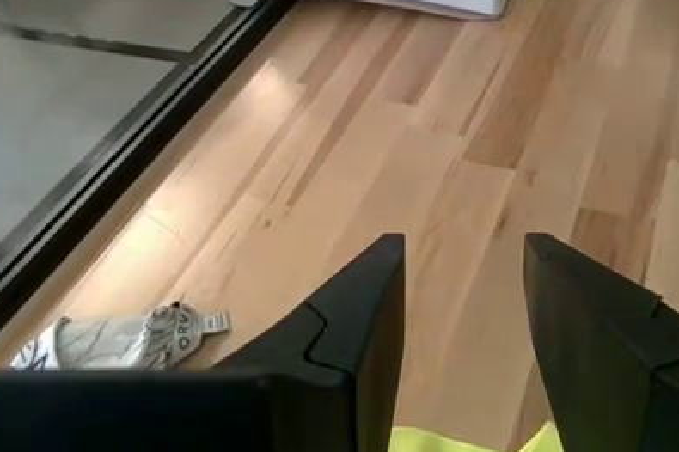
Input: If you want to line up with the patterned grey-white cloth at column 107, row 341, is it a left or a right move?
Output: left
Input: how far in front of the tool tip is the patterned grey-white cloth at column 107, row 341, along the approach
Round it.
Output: ~17 centimeters
